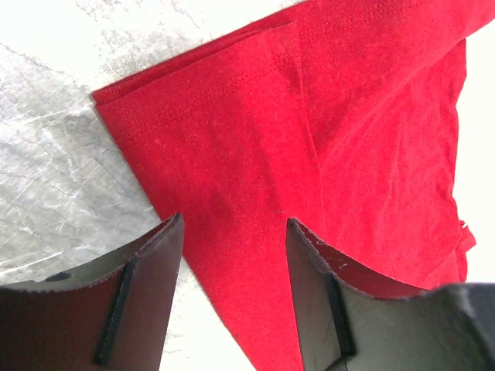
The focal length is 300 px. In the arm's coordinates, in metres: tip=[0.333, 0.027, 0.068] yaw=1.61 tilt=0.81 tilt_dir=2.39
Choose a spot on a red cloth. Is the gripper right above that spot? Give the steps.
Red cloth: pixel (313, 115)
Spot straight below the gripper: (185, 190)
Gap right in the image ≈ 0.103 m
Gap up in the image ≈ 0.041 m
Image right, in the arm's axes = (cos(yaw), sin(yaw)) = (cos(1.61), sin(1.61)) = (-0.039, 0.999)
Image up, in the arm's axes = (-sin(yaw), cos(yaw)) = (-0.999, -0.039)
Move = gap right * image right + gap up * image up = 0.103 * (-0.039, 0.999) + 0.041 * (-0.999, -0.039) = (-0.045, 0.101) m
Goal = tip + move = (0.333, 0.027) + (-0.045, 0.101) = (0.288, 0.128) m
Length of the move = sqrt((-0.045)^2 + 0.101^2) = 0.111 m
Lined up (within 0.02 m)? 0.111 >= 0.02, so no
